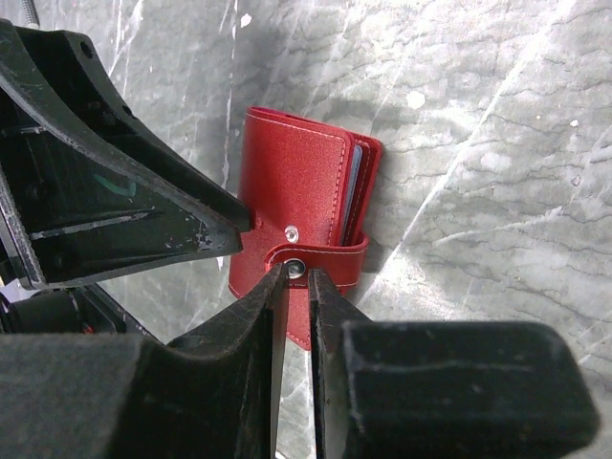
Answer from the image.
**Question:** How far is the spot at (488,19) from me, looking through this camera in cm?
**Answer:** 12.9 cm

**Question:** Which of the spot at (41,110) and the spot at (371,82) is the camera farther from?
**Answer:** The spot at (371,82)

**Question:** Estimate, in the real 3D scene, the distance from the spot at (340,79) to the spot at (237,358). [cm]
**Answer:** 14.3 cm

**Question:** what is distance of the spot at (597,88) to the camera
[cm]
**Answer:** 11.3 cm

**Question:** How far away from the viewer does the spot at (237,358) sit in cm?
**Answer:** 6.0 cm

